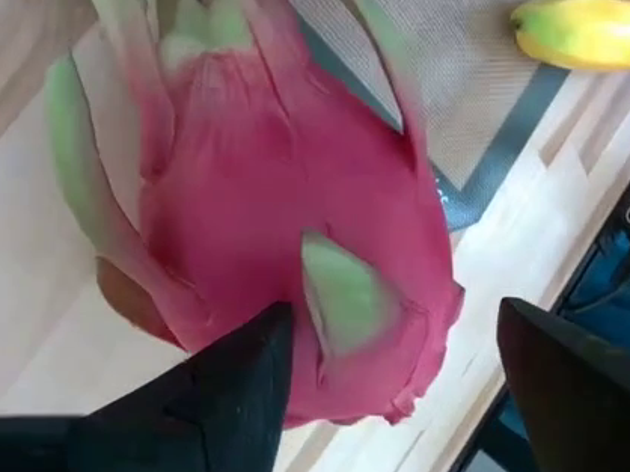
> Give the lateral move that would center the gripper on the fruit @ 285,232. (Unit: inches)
1.0 in left
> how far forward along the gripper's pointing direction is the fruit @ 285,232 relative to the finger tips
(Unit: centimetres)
1.3 cm
